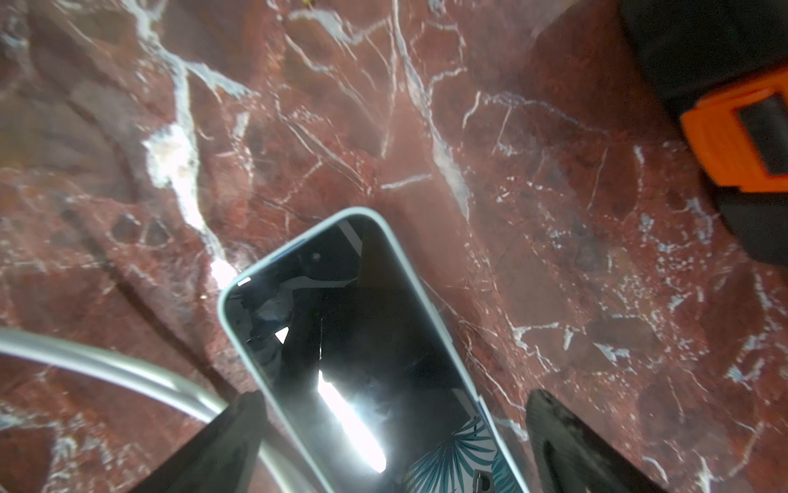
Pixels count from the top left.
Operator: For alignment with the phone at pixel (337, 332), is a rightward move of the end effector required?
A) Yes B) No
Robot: B)
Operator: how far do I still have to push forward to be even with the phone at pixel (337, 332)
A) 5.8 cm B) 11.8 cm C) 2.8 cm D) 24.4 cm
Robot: C)
